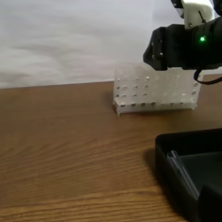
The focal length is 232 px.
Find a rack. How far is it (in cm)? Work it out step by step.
Location: (156, 95)
Opposite edges: (112, 90), (199, 83)
Apparent span = √((199 - 112)² + (90 - 83)²) = 87 px
Physical span ≈ 18.7 cm
Distance = focal length · physical span / apparent span = 232 · 18.7 / 87 = 49.9 cm
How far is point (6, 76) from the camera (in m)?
0.60
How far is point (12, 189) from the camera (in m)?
0.32
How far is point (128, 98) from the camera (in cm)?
48.4
